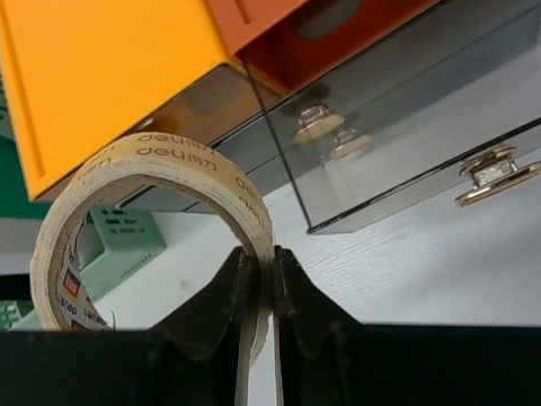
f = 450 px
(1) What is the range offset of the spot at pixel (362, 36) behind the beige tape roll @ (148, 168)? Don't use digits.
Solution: fourteen centimetres
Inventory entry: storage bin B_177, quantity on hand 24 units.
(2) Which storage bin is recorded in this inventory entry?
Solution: B_177
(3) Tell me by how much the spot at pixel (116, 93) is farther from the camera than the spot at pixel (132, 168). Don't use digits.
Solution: fourteen centimetres
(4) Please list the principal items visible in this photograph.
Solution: The items in view include a roll of tape, a dark gripper, an orange-yellow box-like object, a red-orange compartment, a transparent panel with metallic fittings, and some green objects.
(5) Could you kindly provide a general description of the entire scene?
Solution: A dark two-fingered gripper holds a roll of tape above a pale surface. Behind it are orange-yellow and red-orange box-like parts, together with a transparent panel or drawer bearing shiny metallic fittings. Several green objects appear along the left side.
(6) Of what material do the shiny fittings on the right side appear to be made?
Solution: They appear to be made of polished metal or a plastic with a metallic finish.
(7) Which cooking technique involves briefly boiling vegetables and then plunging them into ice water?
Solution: Blanching
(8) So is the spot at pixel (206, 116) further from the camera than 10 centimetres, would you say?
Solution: yes
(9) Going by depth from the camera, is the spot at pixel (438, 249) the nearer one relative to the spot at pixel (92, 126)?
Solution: no
